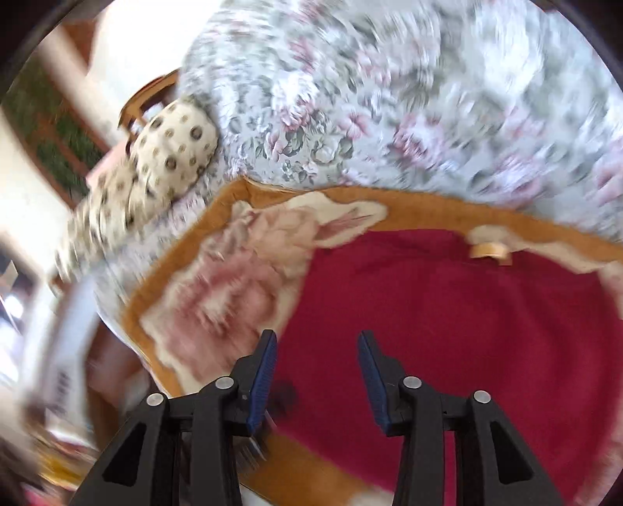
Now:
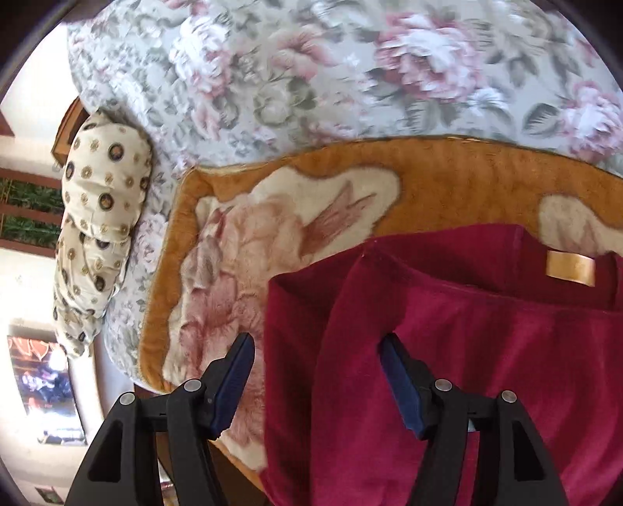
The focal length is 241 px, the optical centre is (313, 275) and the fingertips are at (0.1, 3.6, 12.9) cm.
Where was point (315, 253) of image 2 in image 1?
[325, 240]
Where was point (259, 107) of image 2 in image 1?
[316, 148]
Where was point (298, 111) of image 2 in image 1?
[339, 158]
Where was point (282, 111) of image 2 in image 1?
[330, 155]
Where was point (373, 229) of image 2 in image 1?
[367, 230]
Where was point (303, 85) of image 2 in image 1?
[349, 143]
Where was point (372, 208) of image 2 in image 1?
[368, 220]
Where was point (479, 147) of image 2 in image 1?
[439, 199]
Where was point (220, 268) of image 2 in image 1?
[242, 245]
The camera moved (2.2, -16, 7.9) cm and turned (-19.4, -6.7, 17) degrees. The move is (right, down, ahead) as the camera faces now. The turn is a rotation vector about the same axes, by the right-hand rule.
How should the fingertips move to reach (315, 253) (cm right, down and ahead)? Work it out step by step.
Match in image 1: (325, 240)
Lens distortion: small
With the camera's turn undone = (325, 240) rotated by (19.4, 6.7, -17) degrees = (331, 142)
Parallax in y = 142 - 253 = -111 px
Pixels from centre = 142 - 275 = -133 px
Depth = (focal length * move down - pixels from centre * move ahead) / parallax = (241 * (-16) - (-133) * 7.9) / (-111) = (-3856 - (-1050.7)) / (-111) = -2805.3 / (-111) = 25.3 cm
Right of the camera = (x - centre x) * depth / focal length = (315 - 313) * 25.3 / 241 = 0.2 cm
Down from the camera = (y - centre y) * depth / focal length = (253 - 275) * 25.3 / 241 = -2.3 cm
From the fingertips = (right, down, depth) - fingertips = (0.2, -2.3, 25.3) - (0.1, 3.6, 12.9) = (0.1, -5.9, 12.4) cm
Would the fingertips close on that exact spot? no
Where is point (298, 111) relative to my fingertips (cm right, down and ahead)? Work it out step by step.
Match in image 1: (339, 158)
Lens distortion: large, but it mostly cancels out here
With the camera's turn undone = (339, 158) rotated by (19.4, 6.7, -17) degrees = (319, 21)
Parallax in y = 21 - 111 = -90 px
Pixels from centre = 21 - 275 = -254 px
Depth = (focal length * move down - pixels from centre * move ahead) / parallax = (241 * (-16) - (-254) * 7.9) / (-90) = (-3856 - (-2006.6)) / (-90) = -1849.4 / (-90) = 20.5 cm
Right of the camera ≈ -1.6 cm
Down from the camera ≈ -16.9 cm
From the fingertips = (right, down, depth) - fingertips = (-1.6, -16.9, 20.5) - (0.1, 3.6, 12.9) = (-1.7, -20.5, 7.6) cm
Would the fingertips close on that exact spot? no
